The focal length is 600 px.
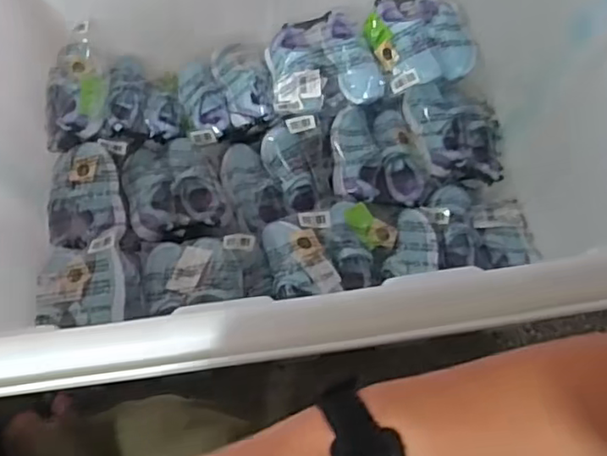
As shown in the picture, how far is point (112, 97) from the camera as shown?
1041 mm

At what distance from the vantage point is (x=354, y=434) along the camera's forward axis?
0.31 meters

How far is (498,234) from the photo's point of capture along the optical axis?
1.03 m

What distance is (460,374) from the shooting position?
1.075 feet

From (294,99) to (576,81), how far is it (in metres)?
0.44

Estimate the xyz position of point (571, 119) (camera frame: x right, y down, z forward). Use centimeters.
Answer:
(37.1, -15.4, 86.1)

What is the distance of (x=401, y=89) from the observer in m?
1.05

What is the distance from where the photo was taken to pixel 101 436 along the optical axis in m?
0.68

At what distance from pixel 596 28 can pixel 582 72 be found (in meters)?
0.06

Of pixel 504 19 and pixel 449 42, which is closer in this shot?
pixel 504 19

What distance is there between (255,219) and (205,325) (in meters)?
0.49

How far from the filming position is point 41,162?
1034mm

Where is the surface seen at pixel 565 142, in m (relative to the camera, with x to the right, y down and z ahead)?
(0.371, -0.126, 0.888)

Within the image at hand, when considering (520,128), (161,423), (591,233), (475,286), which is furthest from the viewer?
(520,128)

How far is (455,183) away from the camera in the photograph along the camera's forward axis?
1.07 metres

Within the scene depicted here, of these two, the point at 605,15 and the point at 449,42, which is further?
the point at 449,42

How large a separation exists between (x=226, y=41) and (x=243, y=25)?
51 millimetres

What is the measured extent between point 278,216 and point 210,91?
26.5 cm

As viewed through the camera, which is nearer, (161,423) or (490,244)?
(161,423)

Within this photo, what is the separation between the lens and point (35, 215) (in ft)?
3.29

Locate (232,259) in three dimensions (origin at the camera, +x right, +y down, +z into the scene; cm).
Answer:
(-11.7, 4.7, 98.3)

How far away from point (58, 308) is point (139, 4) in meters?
0.55

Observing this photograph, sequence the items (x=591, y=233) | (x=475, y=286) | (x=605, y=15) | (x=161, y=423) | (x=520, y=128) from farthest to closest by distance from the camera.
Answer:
1. (x=520, y=128)
2. (x=591, y=233)
3. (x=605, y=15)
4. (x=161, y=423)
5. (x=475, y=286)
